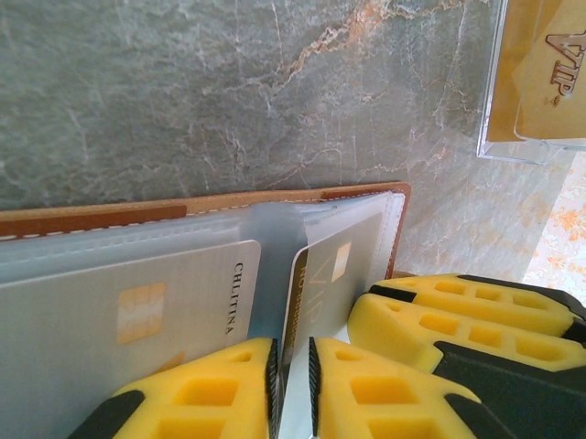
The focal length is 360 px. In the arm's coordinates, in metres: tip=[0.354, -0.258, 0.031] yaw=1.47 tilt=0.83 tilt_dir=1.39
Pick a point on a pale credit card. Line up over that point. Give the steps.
Pale credit card: pixel (136, 311)
Going straight down, the gripper lands at: (288, 350)
Gap right in the picture ≈ -0.031 m
Gap up in the picture ≈ 0.032 m
Picture right, in the arm's axes = (cos(yaw), sin(yaw)) = (cos(1.47), sin(1.47)) = (0.101, 0.995)
Picture up, in the arm's axes = (-sin(yaw), cos(yaw)) = (-0.995, 0.101)
Move = gap right * picture right + gap up * picture up = -0.031 * (0.101, 0.995) + 0.032 * (-0.995, 0.101) = (-0.035, -0.028) m
Goal = tip + move = (0.354, -0.258) + (-0.035, -0.028) = (0.319, -0.286) m
Length of the move = sqrt((-0.035)^2 + (-0.028)^2) = 0.045 m
Already lined up (within 0.02 m)? 0.045 >= 0.02, so no
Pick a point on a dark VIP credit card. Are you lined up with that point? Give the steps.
Dark VIP credit card: pixel (322, 279)
Going straight down, the gripper lands at: (288, 350)
Gap right in the picture ≈ 0.015 m
Gap up in the picture ≈ 0.015 m
Picture right, in the arm's axes = (cos(yaw), sin(yaw)) = (cos(1.47), sin(1.47)) = (0.101, 0.995)
Picture up, in the arm's axes = (-sin(yaw), cos(yaw)) = (-0.995, 0.101)
Move = gap right * picture right + gap up * picture up = 0.015 * (0.101, 0.995) + 0.015 * (-0.995, 0.101) = (-0.013, 0.016) m
Goal = tip + move = (0.354, -0.258) + (-0.013, 0.016) = (0.341, -0.242) m
Length of the move = sqrt((-0.013)^2 + 0.016^2) = 0.021 m
Lined up (within 0.02 m)? 0.021 >= 0.02, so no
